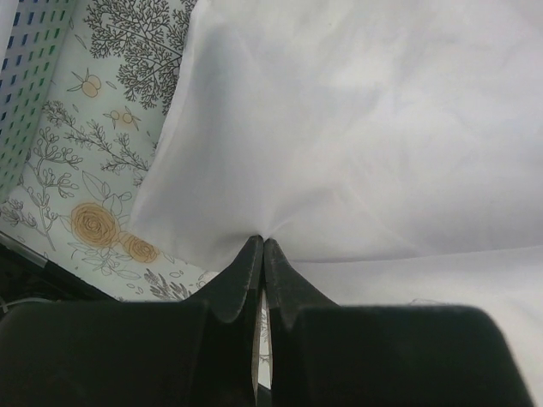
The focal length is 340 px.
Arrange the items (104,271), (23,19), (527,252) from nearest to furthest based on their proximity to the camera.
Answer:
1. (23,19)
2. (527,252)
3. (104,271)

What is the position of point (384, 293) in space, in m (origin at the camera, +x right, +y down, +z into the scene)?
(0.070, 0.056, 0.209)

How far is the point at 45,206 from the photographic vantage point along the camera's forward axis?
258mm

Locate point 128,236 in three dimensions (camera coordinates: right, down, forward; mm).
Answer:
(-113, 26, 263)

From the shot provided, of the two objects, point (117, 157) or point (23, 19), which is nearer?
point (23, 19)

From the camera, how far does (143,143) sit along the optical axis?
0.769 feet

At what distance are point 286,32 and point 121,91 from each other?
11.6 cm

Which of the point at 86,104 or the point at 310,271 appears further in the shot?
the point at 86,104

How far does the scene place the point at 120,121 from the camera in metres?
0.23

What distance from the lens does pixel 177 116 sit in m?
0.19

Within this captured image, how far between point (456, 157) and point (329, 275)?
96 mm

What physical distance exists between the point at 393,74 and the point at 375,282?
0.390 ft

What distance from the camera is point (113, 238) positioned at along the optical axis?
26.5cm

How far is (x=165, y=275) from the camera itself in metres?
0.28

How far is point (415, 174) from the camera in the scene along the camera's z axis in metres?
0.18

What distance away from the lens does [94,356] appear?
0.099ft

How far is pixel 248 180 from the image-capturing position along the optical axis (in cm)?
18.7

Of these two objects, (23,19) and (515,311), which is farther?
(515,311)

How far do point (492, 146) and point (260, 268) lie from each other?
143 mm

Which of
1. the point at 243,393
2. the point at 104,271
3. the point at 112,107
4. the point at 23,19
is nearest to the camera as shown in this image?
the point at 243,393

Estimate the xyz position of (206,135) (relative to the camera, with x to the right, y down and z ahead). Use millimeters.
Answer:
(-37, -38, 190)

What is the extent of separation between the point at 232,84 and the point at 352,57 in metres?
0.07

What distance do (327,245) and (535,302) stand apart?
125 mm
